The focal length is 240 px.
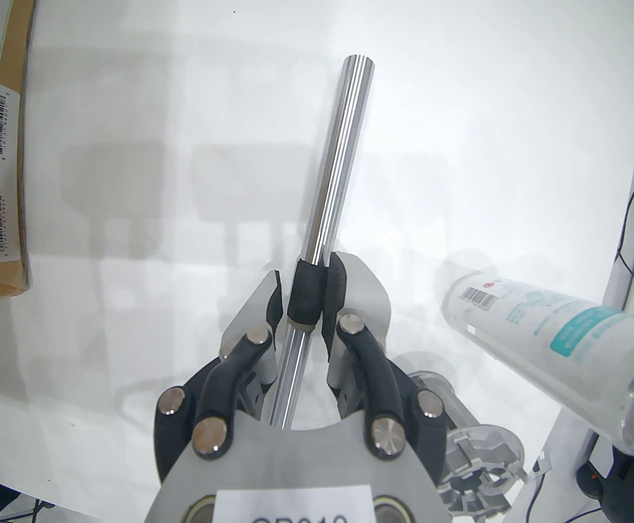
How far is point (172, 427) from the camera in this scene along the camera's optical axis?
6.2 cm

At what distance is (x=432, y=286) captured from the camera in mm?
148

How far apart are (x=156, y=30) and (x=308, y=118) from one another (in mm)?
99

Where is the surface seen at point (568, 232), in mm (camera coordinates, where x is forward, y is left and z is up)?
(143, -162, 16)

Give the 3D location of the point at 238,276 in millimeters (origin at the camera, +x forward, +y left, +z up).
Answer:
(146, 45, -12)

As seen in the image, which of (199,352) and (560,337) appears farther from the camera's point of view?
(199,352)

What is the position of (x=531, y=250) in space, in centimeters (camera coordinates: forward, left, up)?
(14.4, -13.7, 0.4)

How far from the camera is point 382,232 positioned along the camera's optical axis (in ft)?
0.467

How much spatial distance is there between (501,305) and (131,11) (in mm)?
251

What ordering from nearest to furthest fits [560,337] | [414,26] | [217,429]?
[217,429]
[560,337]
[414,26]

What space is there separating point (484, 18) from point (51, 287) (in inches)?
12.25

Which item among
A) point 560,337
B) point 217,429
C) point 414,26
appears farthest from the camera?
point 414,26

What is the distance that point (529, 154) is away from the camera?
135 mm

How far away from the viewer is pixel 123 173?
0.136m

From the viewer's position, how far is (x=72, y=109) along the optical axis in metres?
0.130

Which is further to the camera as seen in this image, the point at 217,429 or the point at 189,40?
the point at 189,40

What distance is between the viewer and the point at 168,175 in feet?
0.448

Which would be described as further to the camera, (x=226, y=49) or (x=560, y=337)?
(x=226, y=49)

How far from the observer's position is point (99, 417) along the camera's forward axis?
0.162 m

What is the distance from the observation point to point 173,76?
5.03 inches

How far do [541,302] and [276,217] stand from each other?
130 millimetres

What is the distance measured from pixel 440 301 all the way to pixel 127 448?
243mm

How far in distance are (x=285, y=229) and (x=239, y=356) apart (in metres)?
0.082
